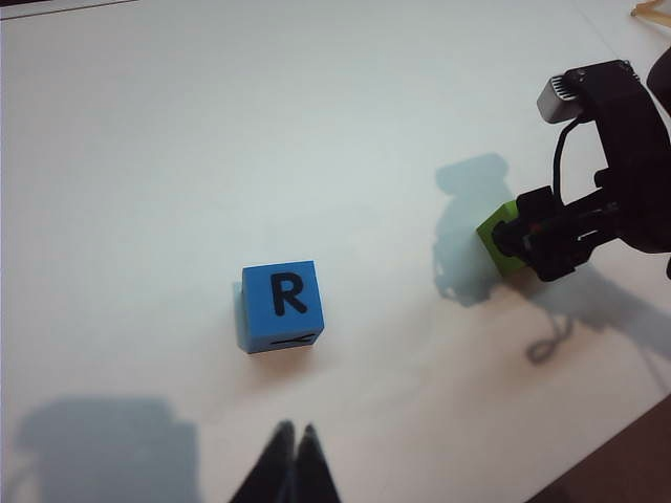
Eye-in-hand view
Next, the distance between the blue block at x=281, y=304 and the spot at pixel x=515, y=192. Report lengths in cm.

~27.7 cm

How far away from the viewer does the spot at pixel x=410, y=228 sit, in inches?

~17.0 in

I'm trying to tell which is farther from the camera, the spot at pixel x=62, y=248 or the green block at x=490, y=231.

the green block at x=490, y=231

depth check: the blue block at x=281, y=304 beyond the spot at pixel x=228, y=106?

no

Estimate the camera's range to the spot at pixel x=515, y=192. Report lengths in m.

~0.476 m

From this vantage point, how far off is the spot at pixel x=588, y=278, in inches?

~17.8 in

